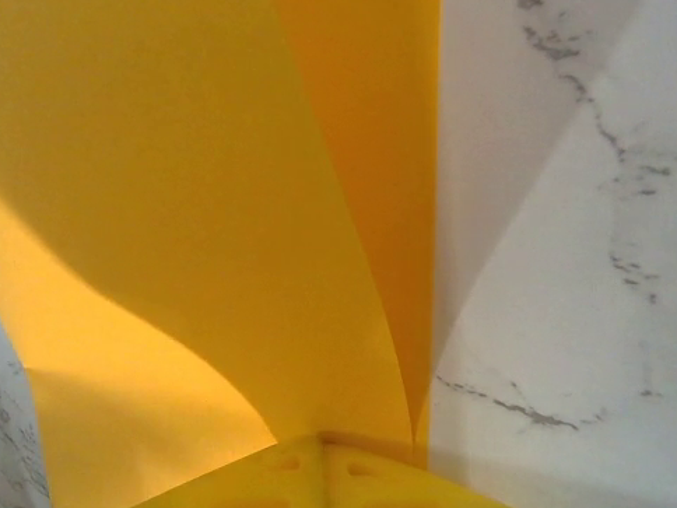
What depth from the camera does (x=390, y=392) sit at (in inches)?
2.83

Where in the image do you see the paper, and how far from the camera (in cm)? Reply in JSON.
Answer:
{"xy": [186, 151], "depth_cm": 8.0}

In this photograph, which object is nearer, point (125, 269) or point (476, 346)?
point (476, 346)

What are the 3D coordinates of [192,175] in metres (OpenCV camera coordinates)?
(-0.021, -0.012, 0.080)

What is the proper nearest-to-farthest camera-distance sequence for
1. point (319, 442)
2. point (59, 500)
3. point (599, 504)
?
point (599, 504)
point (319, 442)
point (59, 500)

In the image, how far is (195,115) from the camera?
0.253 ft

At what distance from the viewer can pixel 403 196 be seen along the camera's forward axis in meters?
0.07

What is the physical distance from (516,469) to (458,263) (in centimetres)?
2.5

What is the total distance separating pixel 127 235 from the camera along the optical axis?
91 millimetres

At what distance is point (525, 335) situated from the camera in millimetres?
61

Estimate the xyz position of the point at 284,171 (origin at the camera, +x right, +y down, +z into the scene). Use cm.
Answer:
(-0.7, -1.1, 7.3)

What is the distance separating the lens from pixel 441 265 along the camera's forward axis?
0.211 ft

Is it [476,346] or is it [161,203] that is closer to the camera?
[476,346]

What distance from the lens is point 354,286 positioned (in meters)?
0.07

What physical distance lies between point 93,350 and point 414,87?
7.9cm

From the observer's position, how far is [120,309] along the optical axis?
0.10m

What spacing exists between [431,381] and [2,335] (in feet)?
0.33
